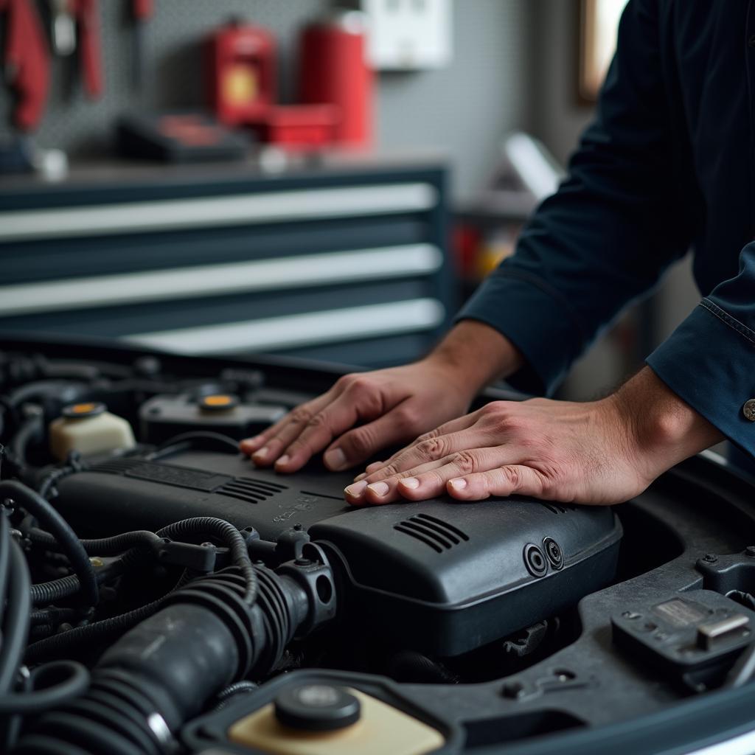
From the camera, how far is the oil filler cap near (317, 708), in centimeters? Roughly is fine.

87 cm

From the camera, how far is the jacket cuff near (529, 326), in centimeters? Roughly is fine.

144 cm

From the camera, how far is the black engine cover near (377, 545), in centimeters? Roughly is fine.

101 cm

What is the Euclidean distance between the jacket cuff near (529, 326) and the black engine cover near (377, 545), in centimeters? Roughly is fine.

48 cm

